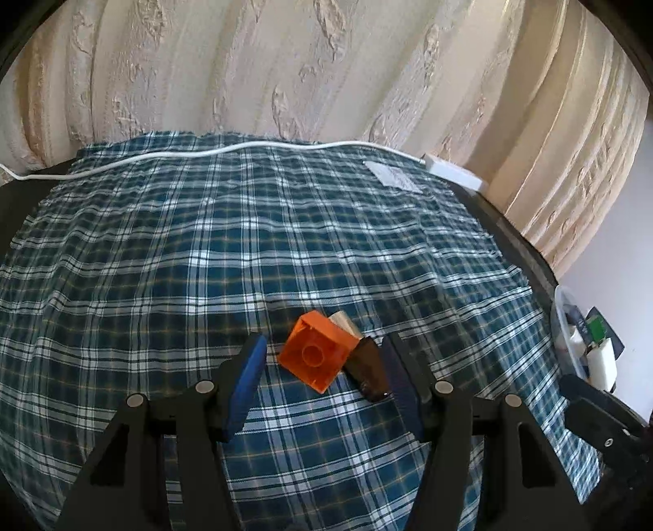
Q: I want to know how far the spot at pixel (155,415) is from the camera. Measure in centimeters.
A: The spot at pixel (155,415) sits about 5.7 cm away.
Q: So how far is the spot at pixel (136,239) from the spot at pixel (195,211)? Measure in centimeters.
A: The distance is about 6.0 cm.
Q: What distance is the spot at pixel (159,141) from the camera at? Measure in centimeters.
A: Maybe 28.0 cm.
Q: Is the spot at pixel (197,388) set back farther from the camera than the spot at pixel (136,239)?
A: no
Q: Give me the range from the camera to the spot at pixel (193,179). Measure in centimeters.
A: Maybe 23.4 cm.
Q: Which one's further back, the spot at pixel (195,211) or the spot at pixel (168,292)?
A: Probably the spot at pixel (195,211).
